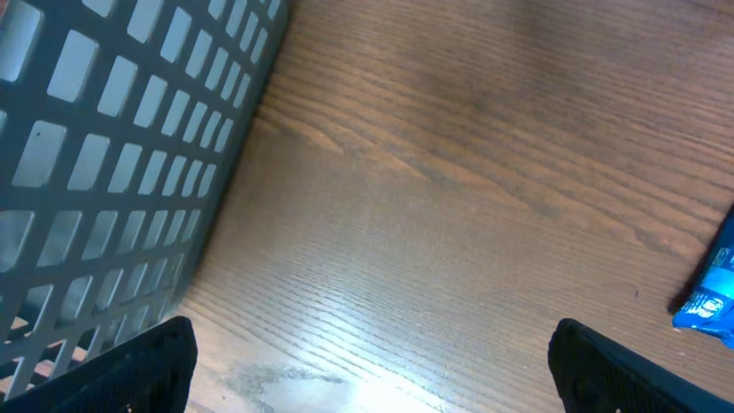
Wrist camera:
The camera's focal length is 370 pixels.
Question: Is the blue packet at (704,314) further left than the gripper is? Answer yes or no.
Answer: no

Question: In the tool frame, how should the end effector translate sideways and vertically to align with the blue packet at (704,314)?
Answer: right 9.5 in, down 4.5 in

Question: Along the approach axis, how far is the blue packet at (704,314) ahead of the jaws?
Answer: 5.3 in

